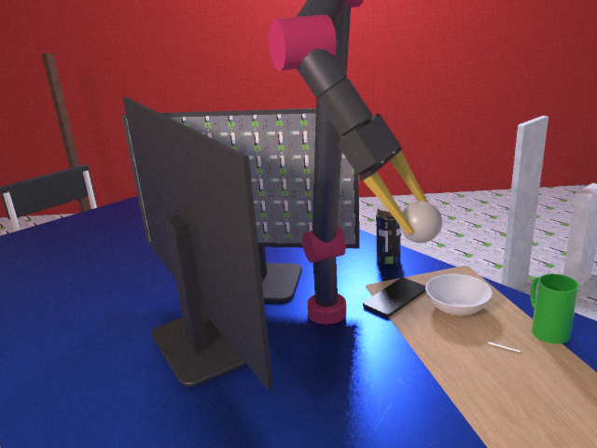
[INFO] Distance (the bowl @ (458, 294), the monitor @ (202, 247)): 595 mm
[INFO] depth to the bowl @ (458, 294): 1177 mm
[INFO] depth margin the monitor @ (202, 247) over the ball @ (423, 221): 220 mm
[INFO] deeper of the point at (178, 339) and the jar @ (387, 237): the jar @ (387, 237)
